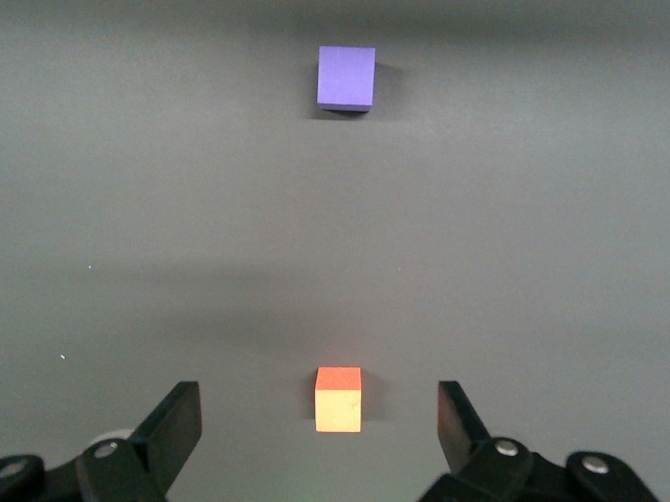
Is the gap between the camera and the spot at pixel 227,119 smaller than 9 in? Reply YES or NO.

NO

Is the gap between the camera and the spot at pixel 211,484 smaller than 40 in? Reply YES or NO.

YES

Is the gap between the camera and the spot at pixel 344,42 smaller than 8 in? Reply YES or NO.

NO

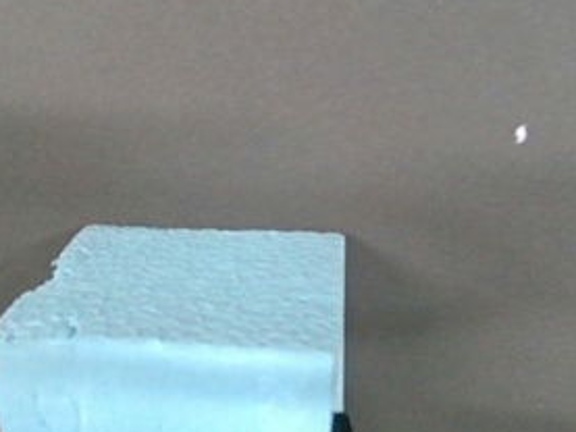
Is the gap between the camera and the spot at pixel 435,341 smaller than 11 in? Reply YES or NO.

YES

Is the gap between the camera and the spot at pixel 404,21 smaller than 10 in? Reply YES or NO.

YES

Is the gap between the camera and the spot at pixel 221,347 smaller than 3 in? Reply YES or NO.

NO

